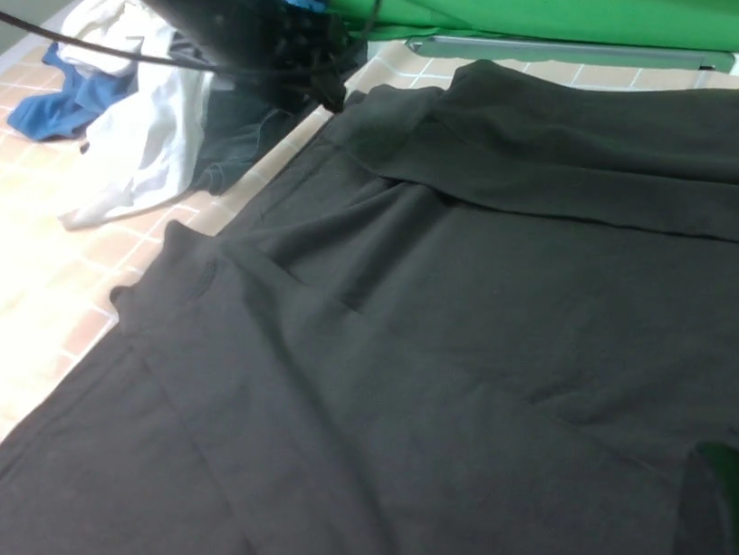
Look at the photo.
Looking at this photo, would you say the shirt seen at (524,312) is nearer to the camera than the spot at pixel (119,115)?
yep
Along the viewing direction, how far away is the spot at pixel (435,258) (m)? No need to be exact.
0.55 m
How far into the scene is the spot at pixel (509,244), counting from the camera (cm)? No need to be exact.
54 cm
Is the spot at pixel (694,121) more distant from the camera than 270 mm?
yep
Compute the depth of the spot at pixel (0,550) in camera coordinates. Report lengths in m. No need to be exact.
0.49 m
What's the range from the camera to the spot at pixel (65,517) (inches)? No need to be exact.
19 in
